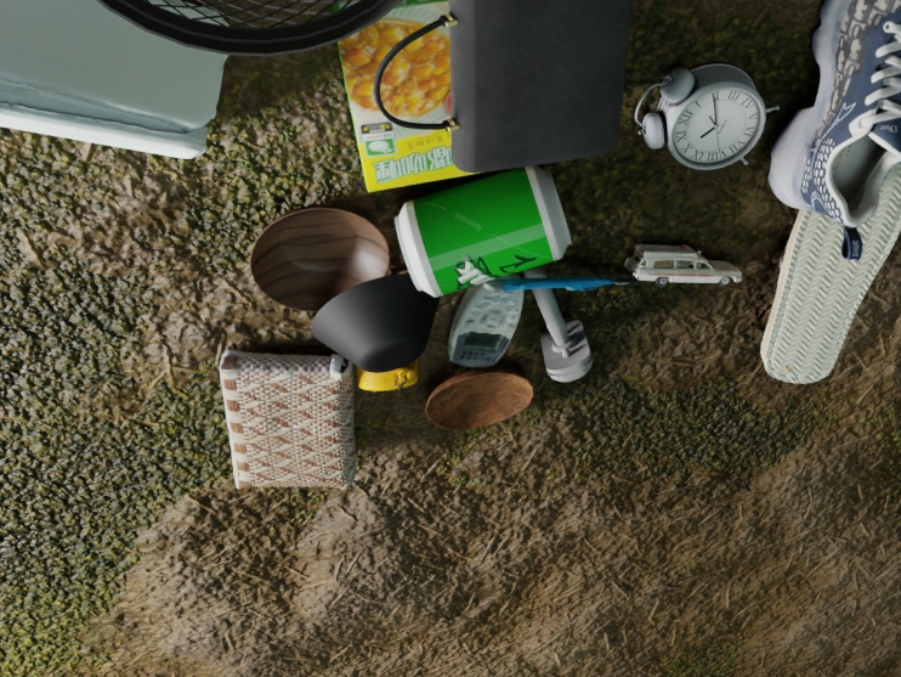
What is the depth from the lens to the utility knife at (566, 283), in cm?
105.3
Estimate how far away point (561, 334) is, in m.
1.056
